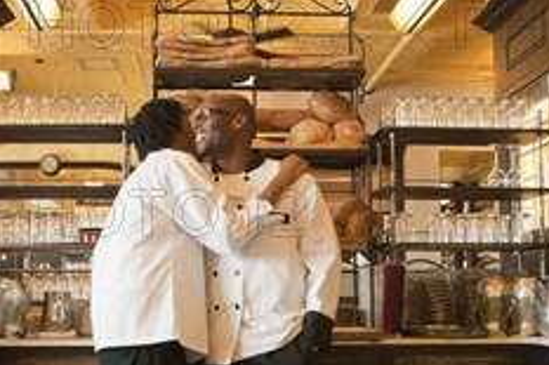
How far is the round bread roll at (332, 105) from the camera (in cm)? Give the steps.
Opposite edges: (308, 107), (354, 107)
Real size ≈ 23.3 cm
Size in pixels = 354 - 308 = 46 px
Focal length ≈ 780 px
Distance from the camera = focal length · real size / size in pixels = 780 · 23.3 / 46 = 395.1 cm
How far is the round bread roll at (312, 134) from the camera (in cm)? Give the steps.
Opposite edges: (287, 134), (332, 131)
Real size ≈ 22.2 cm
Size in pixels = √((332 - 287)² + (134 - 131)²) = 45 px
Distance from the camera = focal length · real size / size in pixels = 780 · 22.2 / 45 = 384.8 cm
